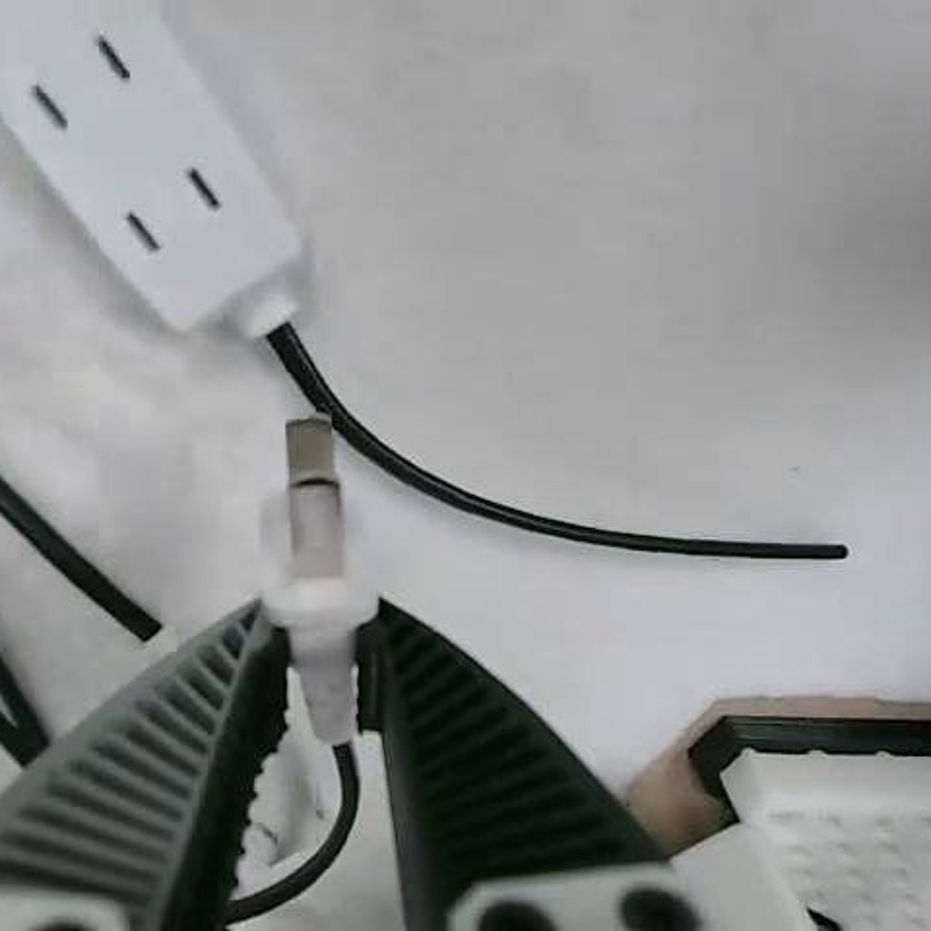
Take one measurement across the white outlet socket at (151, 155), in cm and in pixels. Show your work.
Actual size ≈ 2.8 cm
Opposite edges: (69, 210), (222, 110)
Apparent size = √((222 - 69)² + (210 - 110)²) = 183 px
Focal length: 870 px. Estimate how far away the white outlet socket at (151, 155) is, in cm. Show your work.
Distance = focal length · actual size / apparent size = 870 · 2.8 / 183 = 13.3 cm
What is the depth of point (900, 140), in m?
0.152
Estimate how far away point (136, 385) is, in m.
0.169
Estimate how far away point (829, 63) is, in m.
0.147
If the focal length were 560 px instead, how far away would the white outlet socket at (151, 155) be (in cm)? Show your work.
Distance = focal length · actual size / apparent size = 560 · 2.8 / 183 = 8.6 cm
